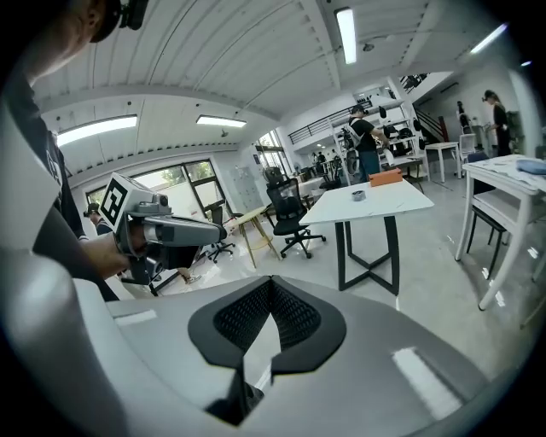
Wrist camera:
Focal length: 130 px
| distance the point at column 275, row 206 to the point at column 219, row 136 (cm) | 303.1 |
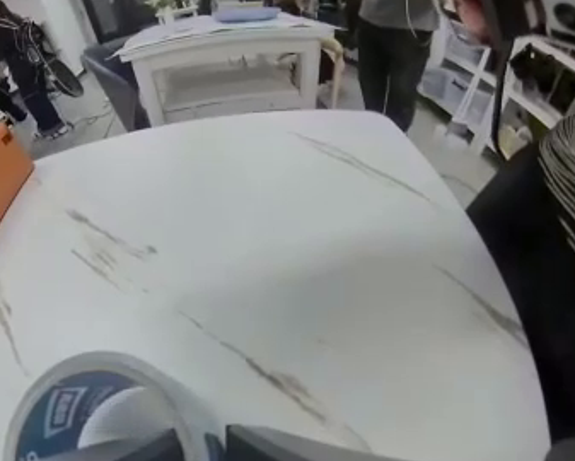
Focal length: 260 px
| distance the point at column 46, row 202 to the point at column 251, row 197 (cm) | 23.3 |
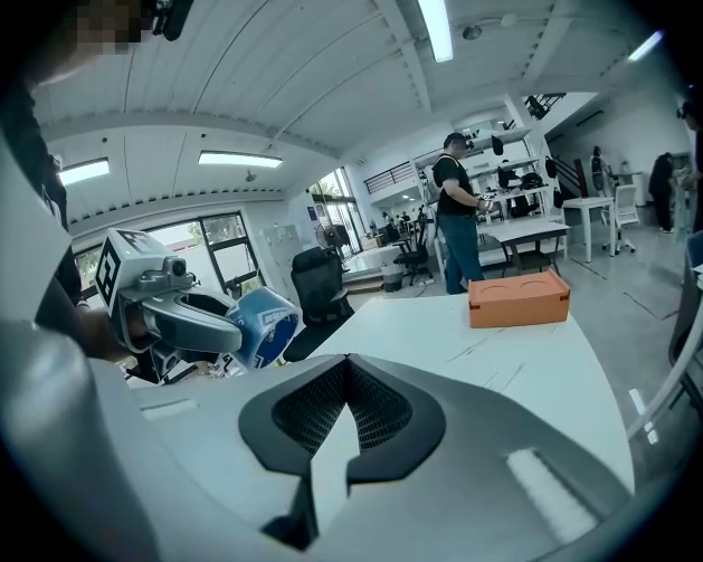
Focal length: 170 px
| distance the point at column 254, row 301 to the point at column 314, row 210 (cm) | 542.2 |
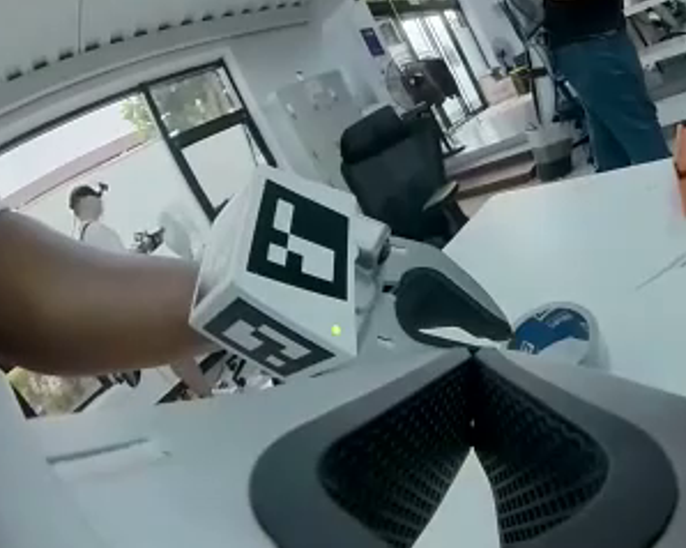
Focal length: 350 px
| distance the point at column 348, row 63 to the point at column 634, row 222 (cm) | 482.7 |
